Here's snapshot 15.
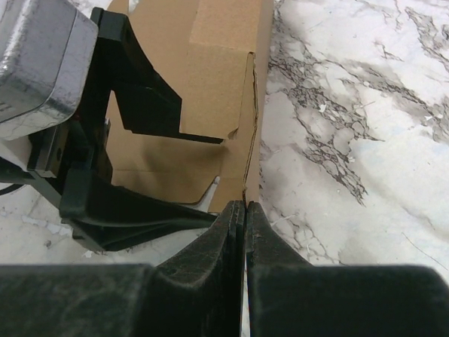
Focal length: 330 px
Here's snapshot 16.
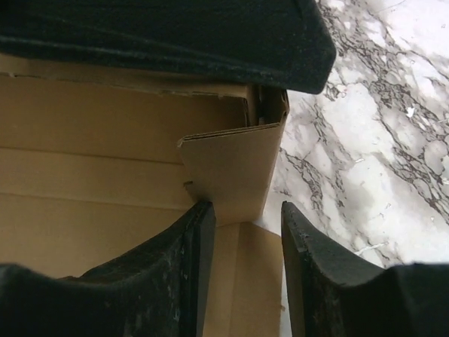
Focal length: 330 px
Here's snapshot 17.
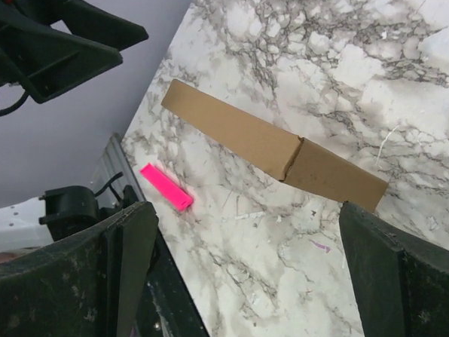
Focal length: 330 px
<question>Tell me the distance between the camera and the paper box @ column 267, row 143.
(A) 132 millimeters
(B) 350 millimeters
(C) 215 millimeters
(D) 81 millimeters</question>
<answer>C</answer>
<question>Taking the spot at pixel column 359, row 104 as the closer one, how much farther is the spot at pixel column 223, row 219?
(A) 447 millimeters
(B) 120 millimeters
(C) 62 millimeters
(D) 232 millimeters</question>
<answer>B</answer>
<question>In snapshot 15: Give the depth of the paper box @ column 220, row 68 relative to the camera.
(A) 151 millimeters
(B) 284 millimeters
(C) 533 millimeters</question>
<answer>A</answer>
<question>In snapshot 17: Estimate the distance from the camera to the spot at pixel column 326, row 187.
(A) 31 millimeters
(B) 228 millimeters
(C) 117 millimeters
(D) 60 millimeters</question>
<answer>B</answer>
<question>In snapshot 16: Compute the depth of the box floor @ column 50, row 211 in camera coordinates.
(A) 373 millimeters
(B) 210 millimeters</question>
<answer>B</answer>
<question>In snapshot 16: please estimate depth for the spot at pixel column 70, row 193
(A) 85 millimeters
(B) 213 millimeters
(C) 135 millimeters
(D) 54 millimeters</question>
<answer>B</answer>
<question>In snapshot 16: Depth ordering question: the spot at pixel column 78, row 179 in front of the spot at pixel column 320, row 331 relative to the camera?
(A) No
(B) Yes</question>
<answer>A</answer>
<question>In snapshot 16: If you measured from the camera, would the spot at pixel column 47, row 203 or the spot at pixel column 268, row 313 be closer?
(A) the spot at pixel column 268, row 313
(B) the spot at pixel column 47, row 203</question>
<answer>A</answer>
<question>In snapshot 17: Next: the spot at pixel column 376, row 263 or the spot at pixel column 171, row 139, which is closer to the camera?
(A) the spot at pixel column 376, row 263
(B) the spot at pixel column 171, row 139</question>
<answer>A</answer>
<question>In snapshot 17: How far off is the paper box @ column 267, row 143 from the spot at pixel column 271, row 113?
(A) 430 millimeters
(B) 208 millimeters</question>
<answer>B</answer>
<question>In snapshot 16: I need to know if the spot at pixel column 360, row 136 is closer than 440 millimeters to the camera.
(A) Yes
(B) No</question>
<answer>A</answer>
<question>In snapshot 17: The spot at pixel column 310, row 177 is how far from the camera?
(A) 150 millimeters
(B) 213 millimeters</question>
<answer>B</answer>
